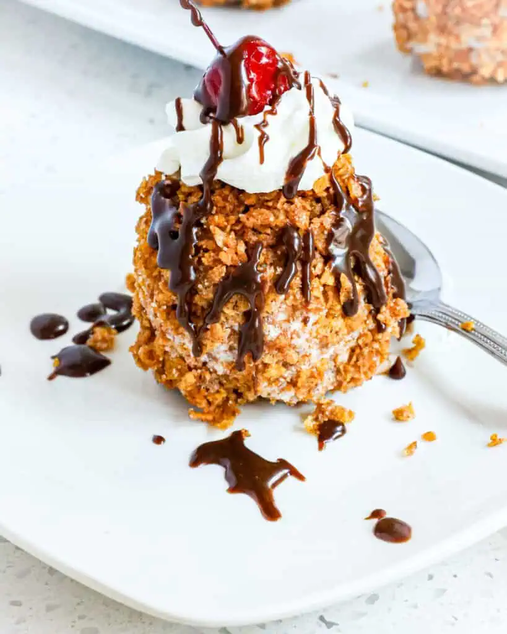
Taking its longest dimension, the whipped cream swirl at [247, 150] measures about five centimetres.
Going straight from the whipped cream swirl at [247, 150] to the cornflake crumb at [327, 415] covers eight centimetres.
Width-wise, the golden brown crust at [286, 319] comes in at seven centimetres.
